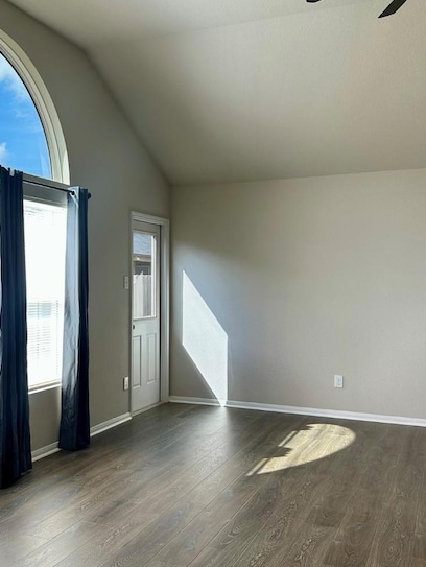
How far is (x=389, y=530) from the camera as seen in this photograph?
3.31 metres

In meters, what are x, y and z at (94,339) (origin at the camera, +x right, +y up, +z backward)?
(-1.07, -0.51, -5.20)

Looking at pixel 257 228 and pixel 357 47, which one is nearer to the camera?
pixel 357 47

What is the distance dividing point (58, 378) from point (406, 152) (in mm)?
3858

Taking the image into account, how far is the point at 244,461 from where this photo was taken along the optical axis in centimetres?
452

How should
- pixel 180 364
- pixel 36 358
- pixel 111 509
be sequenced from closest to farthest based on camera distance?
pixel 111 509, pixel 36 358, pixel 180 364

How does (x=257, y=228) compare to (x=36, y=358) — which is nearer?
(x=36, y=358)

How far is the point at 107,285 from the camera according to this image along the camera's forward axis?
17.7 feet

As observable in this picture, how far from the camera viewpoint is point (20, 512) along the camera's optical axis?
3.40 m

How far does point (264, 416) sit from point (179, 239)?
2.21 m

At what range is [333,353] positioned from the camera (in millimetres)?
6126

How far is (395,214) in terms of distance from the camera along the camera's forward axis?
5.96 meters

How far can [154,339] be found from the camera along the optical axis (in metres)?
6.49

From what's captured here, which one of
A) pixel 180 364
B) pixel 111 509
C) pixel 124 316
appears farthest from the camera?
pixel 180 364

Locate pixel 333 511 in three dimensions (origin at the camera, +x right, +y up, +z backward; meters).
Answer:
(0.73, -1.38, -3.57)

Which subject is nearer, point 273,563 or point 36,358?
point 273,563

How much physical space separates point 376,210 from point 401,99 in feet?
4.01

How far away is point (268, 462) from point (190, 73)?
10.9 feet

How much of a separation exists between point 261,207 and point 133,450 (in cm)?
304

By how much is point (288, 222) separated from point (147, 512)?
3.71m

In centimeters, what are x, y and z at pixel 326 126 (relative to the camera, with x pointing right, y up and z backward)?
(106, 147, -557)

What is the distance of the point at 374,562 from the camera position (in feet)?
9.65

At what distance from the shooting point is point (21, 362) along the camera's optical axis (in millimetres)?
4025
